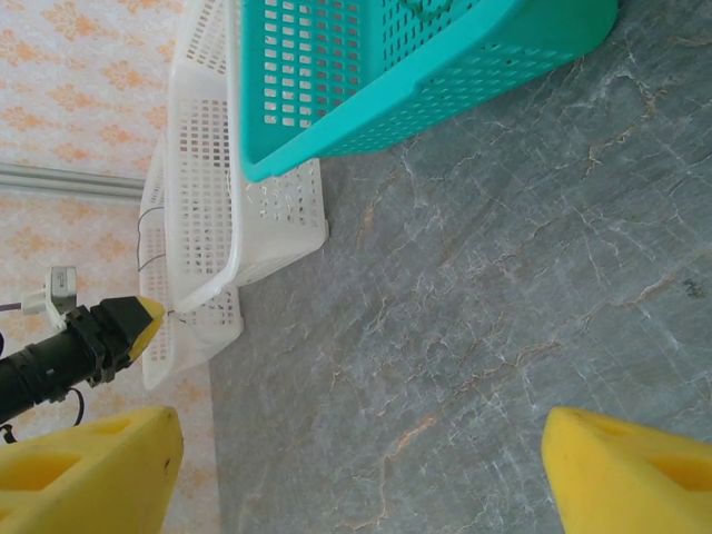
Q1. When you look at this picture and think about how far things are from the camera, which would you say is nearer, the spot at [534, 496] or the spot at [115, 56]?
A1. It's the spot at [534, 496].

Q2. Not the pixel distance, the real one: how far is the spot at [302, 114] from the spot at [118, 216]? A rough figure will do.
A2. Approximately 0.66 metres.

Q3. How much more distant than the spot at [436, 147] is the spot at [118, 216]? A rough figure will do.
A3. Looks like 0.54 metres.

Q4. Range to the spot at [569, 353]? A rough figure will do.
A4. About 0.22 metres from the camera.

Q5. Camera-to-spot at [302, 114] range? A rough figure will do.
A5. The depth is 0.34 metres.

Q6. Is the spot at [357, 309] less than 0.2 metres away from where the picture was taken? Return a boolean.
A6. false

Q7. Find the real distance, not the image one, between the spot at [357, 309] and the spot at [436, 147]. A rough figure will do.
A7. They're about 0.15 metres apart.

